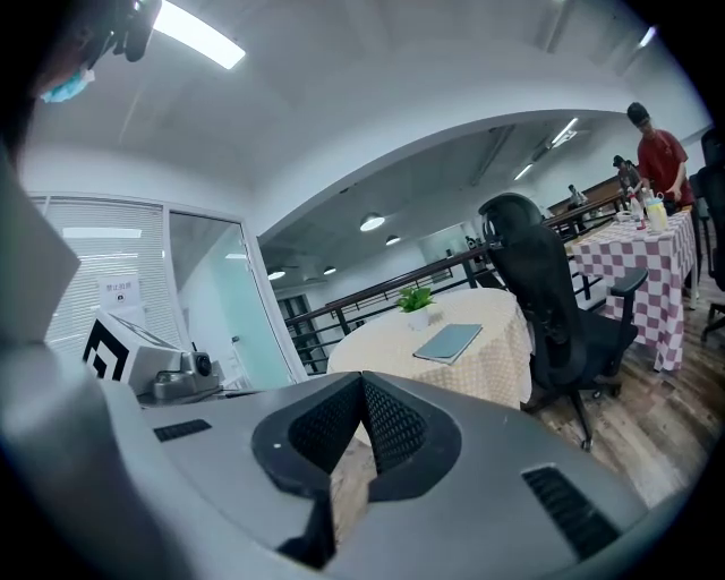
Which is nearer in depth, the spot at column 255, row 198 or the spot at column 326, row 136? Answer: The spot at column 326, row 136.
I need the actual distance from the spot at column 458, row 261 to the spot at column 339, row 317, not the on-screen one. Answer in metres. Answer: 1.30 m.
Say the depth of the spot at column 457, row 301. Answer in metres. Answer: 0.91 m.
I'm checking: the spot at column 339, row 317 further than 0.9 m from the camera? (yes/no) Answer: Yes.
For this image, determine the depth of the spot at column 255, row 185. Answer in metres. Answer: 1.98 m.
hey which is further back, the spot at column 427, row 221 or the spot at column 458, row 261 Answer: The spot at column 427, row 221.
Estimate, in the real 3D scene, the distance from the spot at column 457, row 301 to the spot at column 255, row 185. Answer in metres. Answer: 2.77 m.
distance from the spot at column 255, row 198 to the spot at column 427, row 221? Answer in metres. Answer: 4.68 m.
